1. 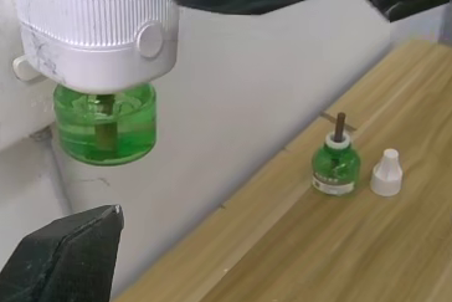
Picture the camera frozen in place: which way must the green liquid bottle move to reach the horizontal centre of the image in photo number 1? Right.
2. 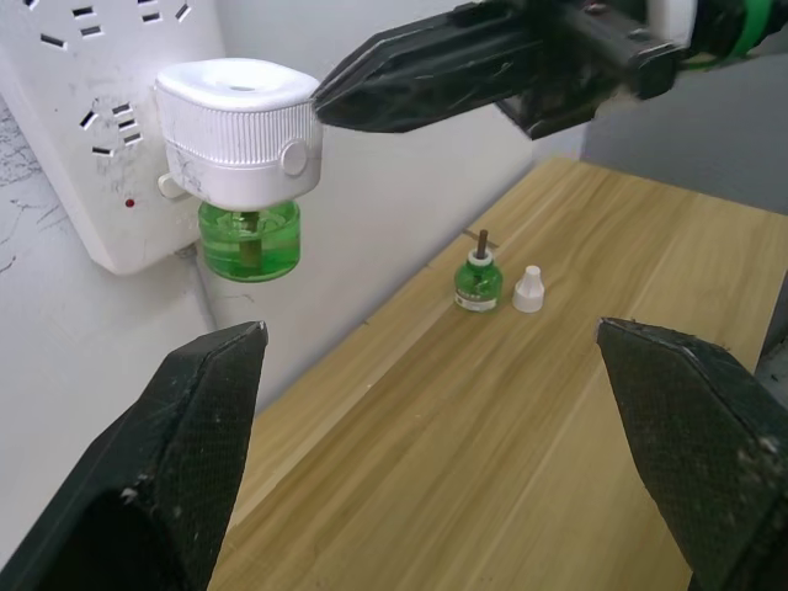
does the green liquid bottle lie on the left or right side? Left.
